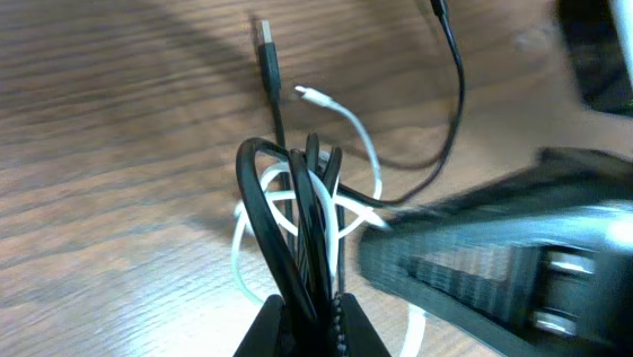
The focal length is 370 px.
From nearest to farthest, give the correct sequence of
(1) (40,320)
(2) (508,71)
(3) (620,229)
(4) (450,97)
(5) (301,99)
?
(3) (620,229), (1) (40,320), (5) (301,99), (4) (450,97), (2) (508,71)

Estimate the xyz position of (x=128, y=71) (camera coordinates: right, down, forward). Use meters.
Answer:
(-0.104, -0.059, 0.201)

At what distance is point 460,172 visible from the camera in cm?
29.2

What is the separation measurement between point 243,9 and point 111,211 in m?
0.143

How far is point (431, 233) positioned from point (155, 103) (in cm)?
16.5

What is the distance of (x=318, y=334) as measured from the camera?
0.081 m

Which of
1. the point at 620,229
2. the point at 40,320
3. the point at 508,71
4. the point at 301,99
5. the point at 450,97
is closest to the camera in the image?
the point at 620,229

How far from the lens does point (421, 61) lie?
282 millimetres

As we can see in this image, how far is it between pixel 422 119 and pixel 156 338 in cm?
23.0

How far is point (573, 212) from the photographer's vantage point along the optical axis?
0.341 ft

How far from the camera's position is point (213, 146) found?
21.7 cm

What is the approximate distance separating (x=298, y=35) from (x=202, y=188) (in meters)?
0.117

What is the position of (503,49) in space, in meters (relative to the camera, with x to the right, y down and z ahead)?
(0.161, -0.111, 0.318)

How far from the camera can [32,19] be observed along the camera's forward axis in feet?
0.606

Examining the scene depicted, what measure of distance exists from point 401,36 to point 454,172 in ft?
0.365

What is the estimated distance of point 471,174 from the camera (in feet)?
0.971

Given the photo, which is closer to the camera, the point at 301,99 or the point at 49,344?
the point at 49,344

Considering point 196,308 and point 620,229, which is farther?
point 196,308

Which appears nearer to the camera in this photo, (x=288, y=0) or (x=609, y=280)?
(x=609, y=280)

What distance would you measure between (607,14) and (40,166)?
0.786 feet

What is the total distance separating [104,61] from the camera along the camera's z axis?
0.197 metres

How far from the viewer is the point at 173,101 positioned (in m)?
0.210

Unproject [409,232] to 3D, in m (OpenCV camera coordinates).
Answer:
(0.032, 0.019, 0.127)
